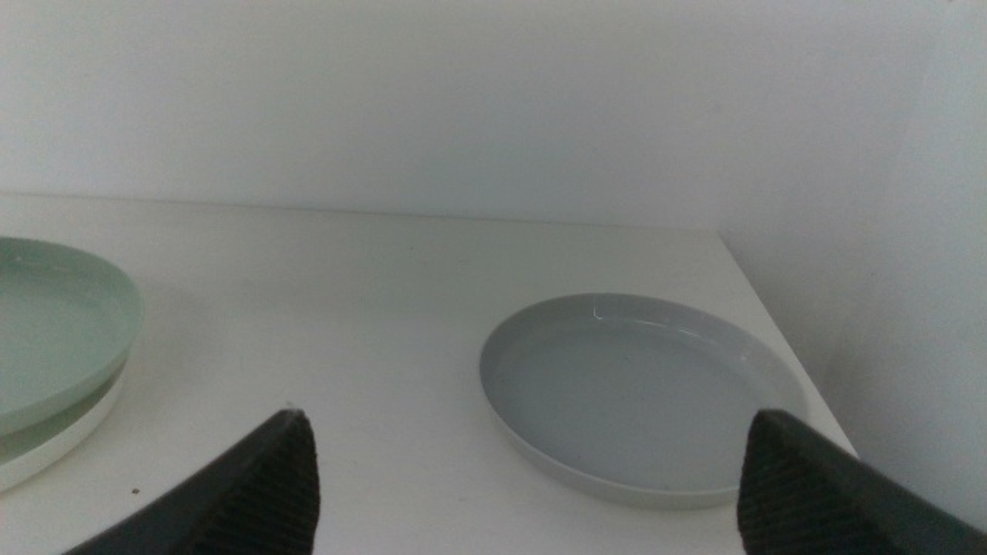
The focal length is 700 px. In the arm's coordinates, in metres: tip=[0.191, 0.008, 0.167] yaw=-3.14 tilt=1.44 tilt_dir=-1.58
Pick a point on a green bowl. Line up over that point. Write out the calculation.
Green bowl: at (45, 333)
Spot straight below the gripper: below the picture
Error right in the picture: about -0.264 m
Error up in the picture: about 0.262 m
Picture right, in the arm's axes = (cos(yaw), sin(yaw)) = (cos(-3.14), sin(-3.14)) = (-1.000, -0.002)
Picture up, in the arm's axes = (-sin(yaw), cos(yaw)) = (0.002, -1.000)
Move = error right * picture right + error up * picture up = -0.264 * (-1.000, -0.002) + 0.262 * (0.002, -1.000) = (0.265, -0.261) m
Target = tip + move = (0.191, 0.008) + (0.265, -0.261) = (0.456, -0.253) m
Length of the move = sqrt(0.265^2 + (-0.261)^2) = 0.372 m
Lined up to begin with (within 0.02 m)? 0.372 >= 0.02, so no
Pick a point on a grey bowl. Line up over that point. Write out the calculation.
Grey bowl: at (640, 384)
Spot straight below the gripper: below the picture
Error right in the picture: about 0.094 m
Error up in the picture: about 0.252 m
Picture right, in the arm's axes = (cos(yaw), sin(yaw)) = (cos(-3.14), sin(-3.14)) = (-1.000, -0.002)
Picture up, in the arm's axes = (-sin(yaw), cos(yaw)) = (0.002, -1.000)
Move = error right * picture right + error up * picture up = 0.094 * (-1.000, -0.002) + 0.252 * (0.002, -1.000) = (-0.093, -0.252) m
Target = tip + move = (0.191, 0.008) + (-0.093, -0.252) = (0.098, -0.244) m
Length of the move = sqrt((-0.093)^2 + (-0.252)^2) = 0.269 m
Lined up to begin with (within 0.02 m)? 0.269 >= 0.02, so no
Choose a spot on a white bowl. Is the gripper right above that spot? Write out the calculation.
White bowl: at (56, 432)
Spot straight below the gripper: below the picture
Error right in the picture: about -0.215 m
Error up in the picture: about 0.183 m
Picture right, in the arm's axes = (cos(yaw), sin(yaw)) = (cos(-3.14), sin(-3.14)) = (-1.000, -0.002)
Picture up, in the arm's axes = (-sin(yaw), cos(yaw)) = (0.002, -1.000)
Move = error right * picture right + error up * picture up = -0.215 * (-1.000, -0.002) + 0.183 * (0.002, -1.000) = (0.215, -0.183) m
Target = tip + move = (0.191, 0.008) + (0.215, -0.183) = (0.406, -0.175) m
Length of the move = sqrt(0.215^2 + (-0.183)^2) = 0.282 m
Lined up (within 0.02 m)? 0.282 >= 0.02, so no
